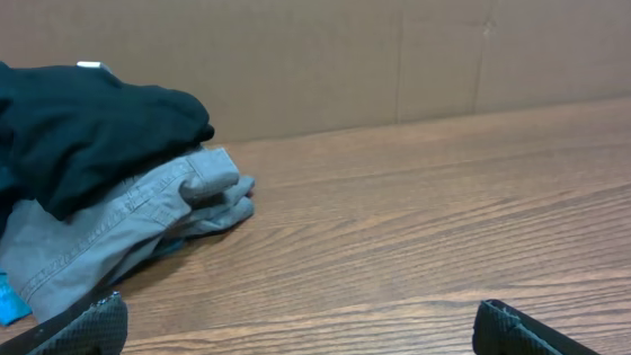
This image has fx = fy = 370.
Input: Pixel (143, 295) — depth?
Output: The depth is 32.7 centimetres.
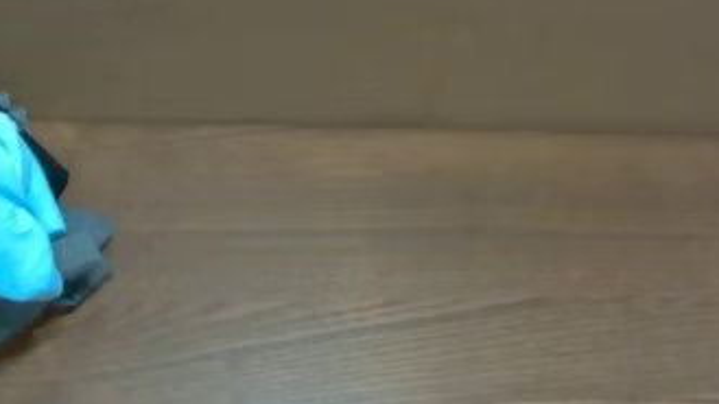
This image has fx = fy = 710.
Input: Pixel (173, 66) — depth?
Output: The depth is 77.7 centimetres.
